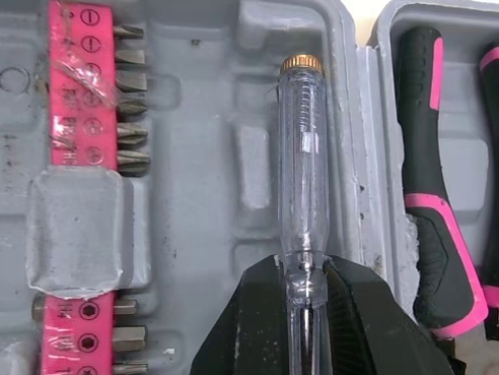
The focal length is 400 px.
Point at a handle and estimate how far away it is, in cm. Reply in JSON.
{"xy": [449, 305], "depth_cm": 11.5}
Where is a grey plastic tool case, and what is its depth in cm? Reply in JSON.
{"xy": [217, 45], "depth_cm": 11.7}
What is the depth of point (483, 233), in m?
0.130
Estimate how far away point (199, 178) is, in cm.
11.0
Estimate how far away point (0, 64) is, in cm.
10.5
